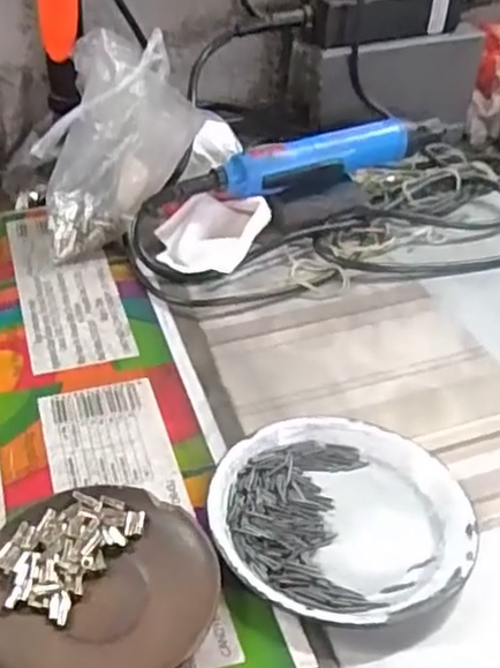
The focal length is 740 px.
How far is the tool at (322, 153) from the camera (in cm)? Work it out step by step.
Edges: (221, 180), (408, 134)
Real size across the line of sight: about 15.6 cm
Size in pixels = sqrt((408 - 221)^2 + (180 - 134)^2) = 193 px
Distance = focal length * real size / size in pixels = 740 * 15.6 / 193 = 59.8 cm
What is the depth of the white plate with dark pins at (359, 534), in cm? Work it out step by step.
Edges: (207, 520), (477, 520)
Real size across the line of sight: about 14.2 cm
Size in pixels = 477 - 207 = 270 px
Distance = focal length * real size / size in pixels = 740 * 14.2 / 270 = 38.9 cm
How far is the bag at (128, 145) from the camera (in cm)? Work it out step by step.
Edges: (159, 30), (59, 262)
Real size across the line of sight: about 19.4 cm
Size in pixels = sqrt((159 - 59)^2 + (262 - 30)^2) = 253 px
Distance = focal length * real size / size in pixels = 740 * 19.4 / 253 = 56.7 cm
